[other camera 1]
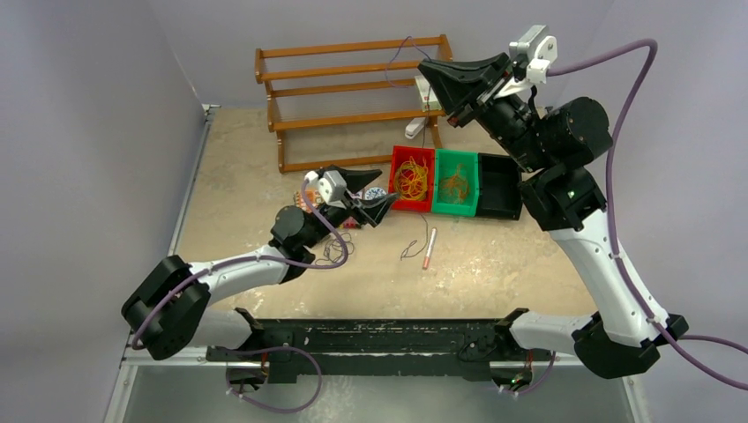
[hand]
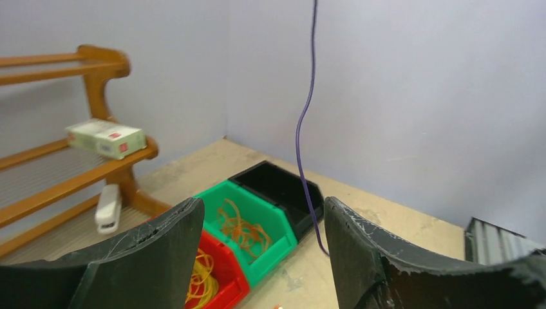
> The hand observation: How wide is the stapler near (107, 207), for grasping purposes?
It measures about 39 millimeters.
